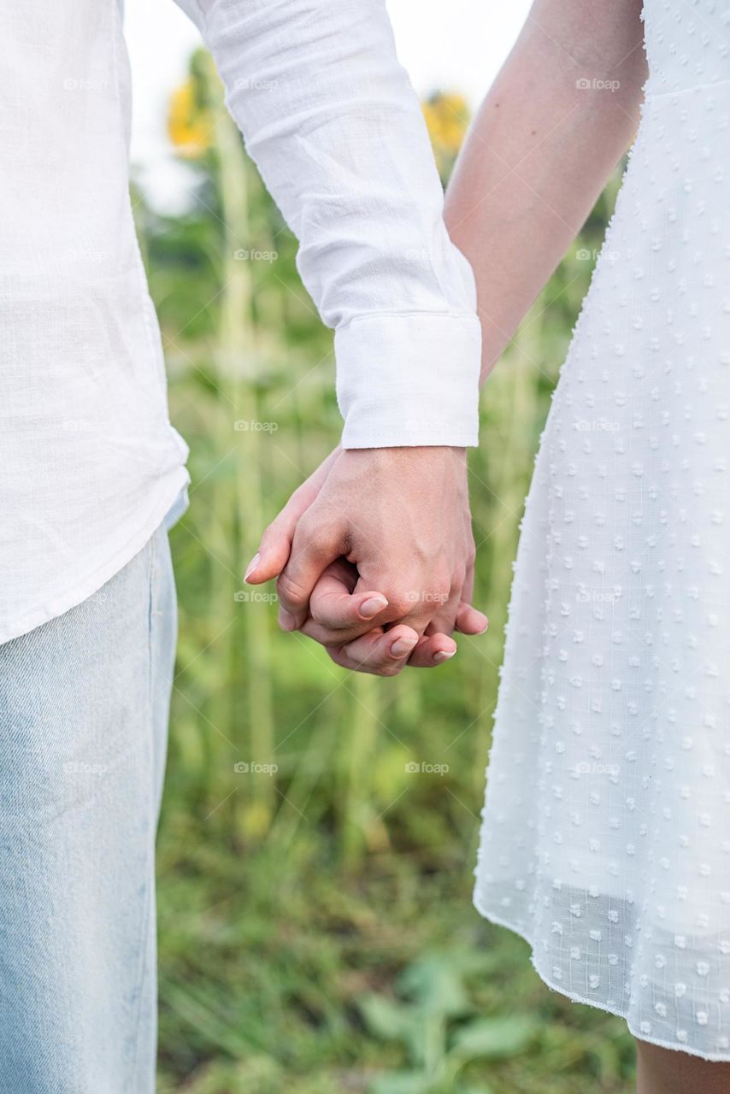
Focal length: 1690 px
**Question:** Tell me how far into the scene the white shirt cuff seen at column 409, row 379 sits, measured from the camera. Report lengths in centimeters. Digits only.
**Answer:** 123.2

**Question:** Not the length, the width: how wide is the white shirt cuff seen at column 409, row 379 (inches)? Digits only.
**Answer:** 4.1

